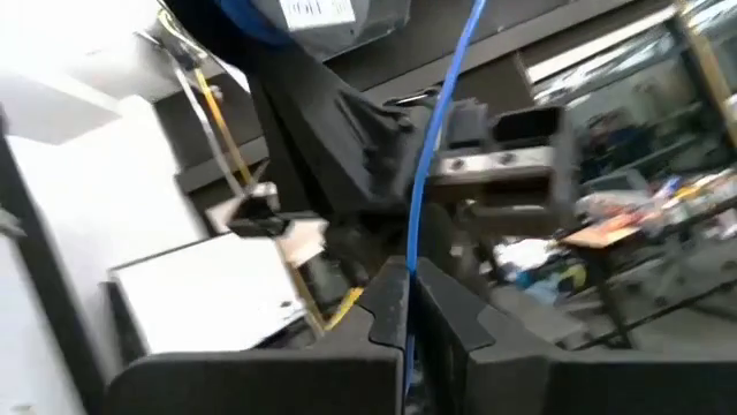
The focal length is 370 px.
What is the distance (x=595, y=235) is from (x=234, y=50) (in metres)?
2.29

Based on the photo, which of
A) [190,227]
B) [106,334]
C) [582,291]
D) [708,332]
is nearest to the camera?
[708,332]

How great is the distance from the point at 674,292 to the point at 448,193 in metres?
3.39

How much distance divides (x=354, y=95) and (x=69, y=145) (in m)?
3.44

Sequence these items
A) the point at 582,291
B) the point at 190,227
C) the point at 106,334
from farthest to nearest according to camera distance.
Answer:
the point at 190,227
the point at 582,291
the point at 106,334

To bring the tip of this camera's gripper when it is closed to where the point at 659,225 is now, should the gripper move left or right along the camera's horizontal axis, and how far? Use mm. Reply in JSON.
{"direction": "right", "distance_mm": 1411}

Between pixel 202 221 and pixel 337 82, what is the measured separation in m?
3.42

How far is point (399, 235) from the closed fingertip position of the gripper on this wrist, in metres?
0.05

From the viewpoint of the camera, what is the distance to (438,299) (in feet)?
0.25

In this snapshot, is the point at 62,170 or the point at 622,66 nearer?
the point at 62,170

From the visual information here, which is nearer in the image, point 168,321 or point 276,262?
point 168,321

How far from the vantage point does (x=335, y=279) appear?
11.215 ft

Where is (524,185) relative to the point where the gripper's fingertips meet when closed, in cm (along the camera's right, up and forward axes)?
(4.3, 2.7, 2.3)

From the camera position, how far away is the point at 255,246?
2.92 meters

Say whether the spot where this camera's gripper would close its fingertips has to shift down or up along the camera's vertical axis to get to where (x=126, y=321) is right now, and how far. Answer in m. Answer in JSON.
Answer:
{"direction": "down", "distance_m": 0.660}

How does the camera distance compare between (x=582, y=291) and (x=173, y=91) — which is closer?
(x=582, y=291)

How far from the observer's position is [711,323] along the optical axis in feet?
7.36

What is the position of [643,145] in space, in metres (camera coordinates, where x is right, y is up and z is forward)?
(2.467, 0.581, 3.402)

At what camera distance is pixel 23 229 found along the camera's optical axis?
52.0 centimetres

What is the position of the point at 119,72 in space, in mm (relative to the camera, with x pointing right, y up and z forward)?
(-1868, 994, 2680)

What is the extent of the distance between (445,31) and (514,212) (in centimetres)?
356.6

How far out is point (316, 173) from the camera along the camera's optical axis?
0.14 meters

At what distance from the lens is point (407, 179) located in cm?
14.8

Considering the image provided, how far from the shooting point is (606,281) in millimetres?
2157

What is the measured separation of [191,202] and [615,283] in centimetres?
369.2

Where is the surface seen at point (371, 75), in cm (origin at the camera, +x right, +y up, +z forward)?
(-3.9, 118.4, 330.5)

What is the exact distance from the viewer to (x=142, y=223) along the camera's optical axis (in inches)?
113.24
